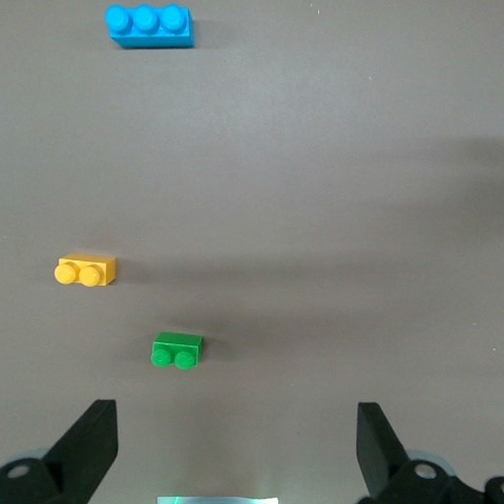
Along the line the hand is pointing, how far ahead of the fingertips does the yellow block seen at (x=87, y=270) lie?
36.2 centimeters
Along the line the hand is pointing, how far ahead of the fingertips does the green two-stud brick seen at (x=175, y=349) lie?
38.8 centimeters
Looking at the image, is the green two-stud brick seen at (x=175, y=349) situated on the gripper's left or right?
Left
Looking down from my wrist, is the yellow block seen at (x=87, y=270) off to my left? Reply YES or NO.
YES
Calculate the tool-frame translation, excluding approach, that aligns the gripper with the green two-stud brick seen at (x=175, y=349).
11.3 centimeters left / 10.0 centimeters down
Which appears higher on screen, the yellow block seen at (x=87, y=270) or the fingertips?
The yellow block seen at (x=87, y=270)
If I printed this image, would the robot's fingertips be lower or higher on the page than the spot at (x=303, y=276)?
Lower
